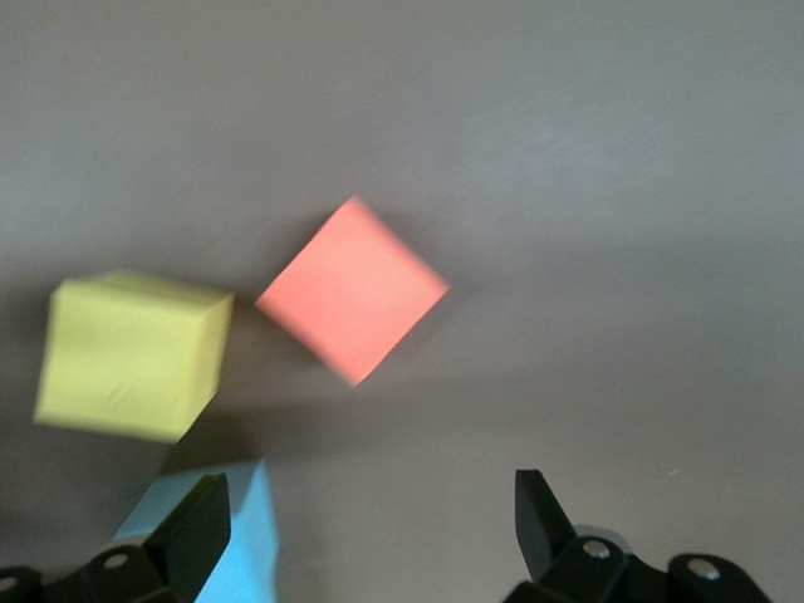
If I wanted my jaws lined up with the orange foam cube near column 353, row 289, how far would I slide sideways? No need to be exact. 12 millimeters left
Would the orange foam cube near column 353, row 289 remain out ahead of the end effector after it moves 200 millimeters forward? no
On the wrist camera, does the arm need to shift up or down to be pointed dead at the orange foam cube near column 353, row 289? up
